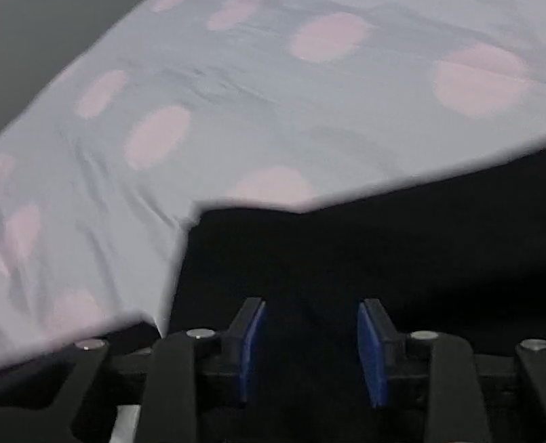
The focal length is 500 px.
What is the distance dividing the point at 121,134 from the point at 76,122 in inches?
3.76

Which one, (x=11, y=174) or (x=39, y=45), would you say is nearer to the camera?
(x=11, y=174)

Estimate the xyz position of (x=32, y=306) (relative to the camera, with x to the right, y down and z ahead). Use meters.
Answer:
(-0.202, 0.072, 0.388)

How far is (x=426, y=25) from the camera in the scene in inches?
15.31

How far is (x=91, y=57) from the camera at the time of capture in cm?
62.8

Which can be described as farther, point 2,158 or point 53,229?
point 2,158

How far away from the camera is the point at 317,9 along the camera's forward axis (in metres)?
0.465

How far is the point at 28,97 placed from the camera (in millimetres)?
1250

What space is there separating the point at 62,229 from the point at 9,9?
3.326 feet

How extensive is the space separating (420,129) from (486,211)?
89 mm

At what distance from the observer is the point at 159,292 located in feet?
1.119

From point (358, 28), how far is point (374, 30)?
0.017 metres

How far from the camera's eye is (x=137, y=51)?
57.4 cm

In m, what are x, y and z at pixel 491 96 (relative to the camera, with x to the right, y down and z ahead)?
(0.149, -0.085, 0.319)

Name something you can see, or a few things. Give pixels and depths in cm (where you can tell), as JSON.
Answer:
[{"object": "sheet", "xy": [391, 5], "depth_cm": 42.4}, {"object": "garment", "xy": [493, 248]}]

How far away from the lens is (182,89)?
1.561 feet

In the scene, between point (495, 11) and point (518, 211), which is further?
point (495, 11)

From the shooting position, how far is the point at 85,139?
502 mm
